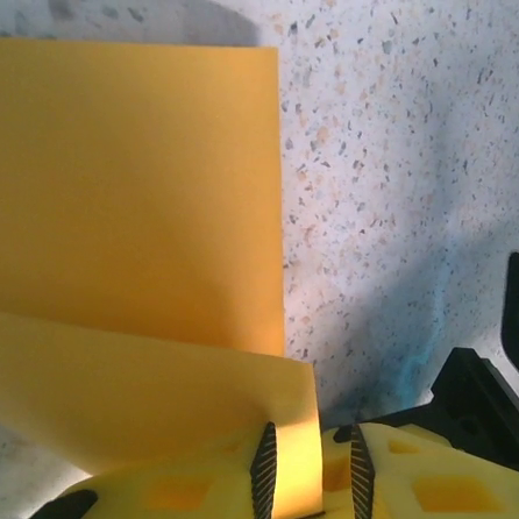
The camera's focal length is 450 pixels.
In the left-right direction, the paper at (109, 173) is displaced from the claw by 3 cm left.
